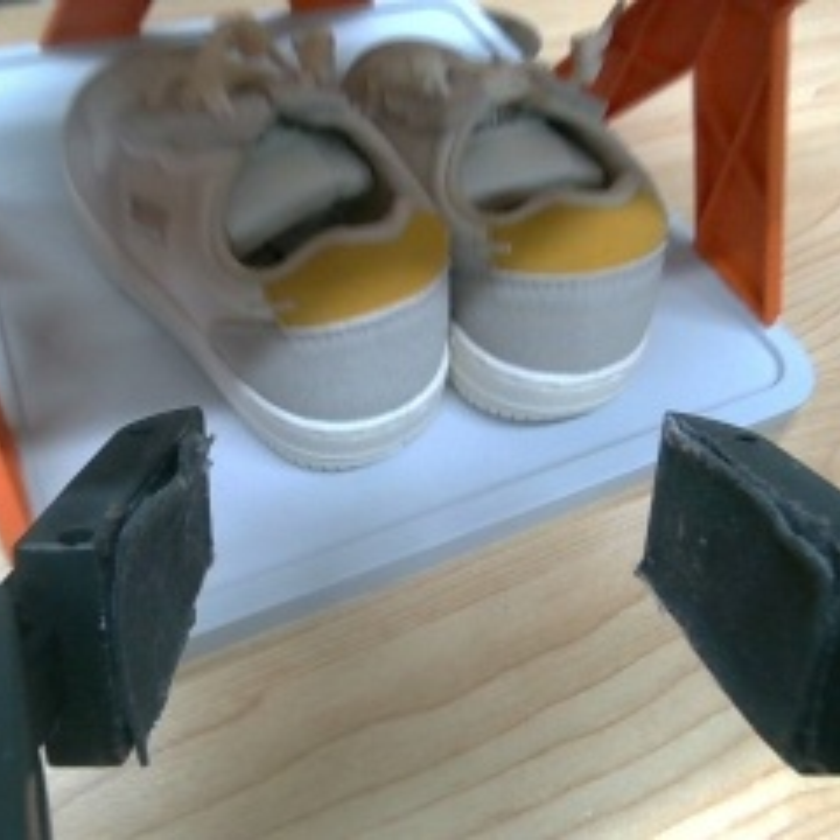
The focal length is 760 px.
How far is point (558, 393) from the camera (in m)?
0.21
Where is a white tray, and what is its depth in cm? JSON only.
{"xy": [323, 533], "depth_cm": 19.8}
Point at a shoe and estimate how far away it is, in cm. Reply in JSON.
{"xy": [540, 187], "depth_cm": 19.2}
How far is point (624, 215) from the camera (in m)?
0.18
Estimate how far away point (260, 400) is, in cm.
19.4
